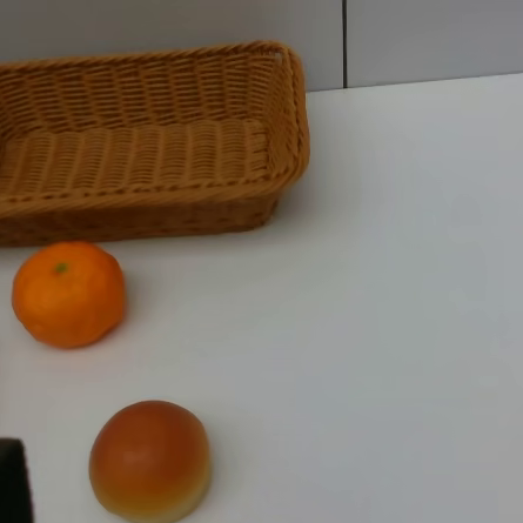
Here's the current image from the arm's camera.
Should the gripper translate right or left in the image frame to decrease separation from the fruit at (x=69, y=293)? left
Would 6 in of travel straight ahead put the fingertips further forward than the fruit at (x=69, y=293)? no
